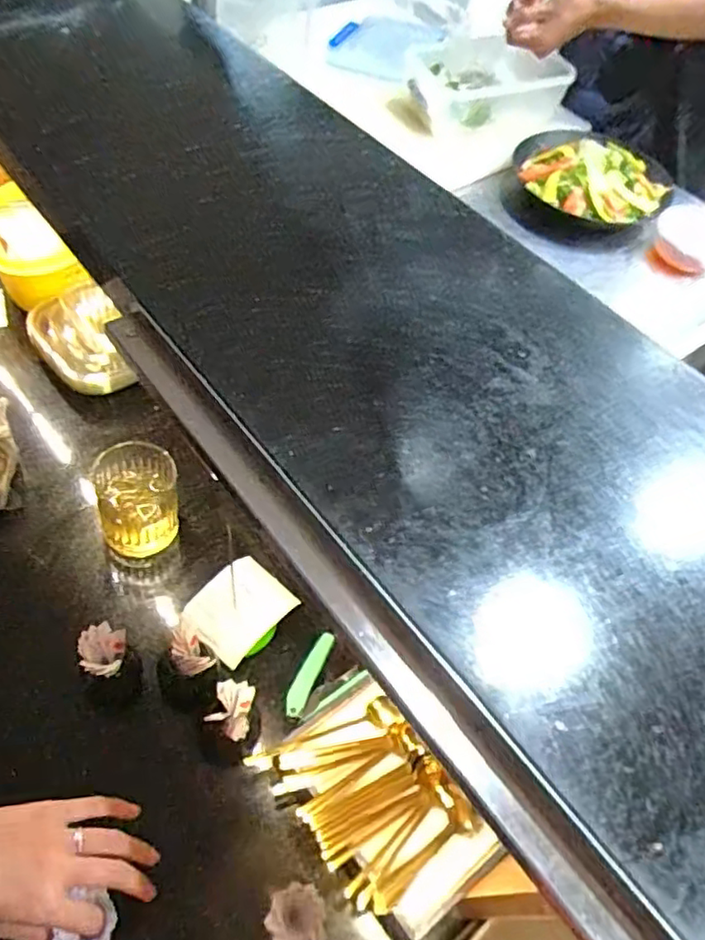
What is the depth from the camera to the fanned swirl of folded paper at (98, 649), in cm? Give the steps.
Edges: (105, 621), (104, 678)
True span across the line of sight ≈ 5.1 cm
Span in the image = √((105 − 104)² + (678 − 621)²) = 57 px
Focal length ≈ 660 px
Depth = focal length × true span / span in the image = 660 × 5.1 / 57 = 59.1 cm
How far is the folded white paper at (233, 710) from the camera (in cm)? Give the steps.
Edges: (246, 680), (224, 736)
True span across the line of sight ≈ 5.2 cm
Span in the image = √((246 − 224)² + (736 − 680)²) = 60 px
Depth = focal length × true span / span in the image = 660 × 5.2 / 60 = 57.2 cm
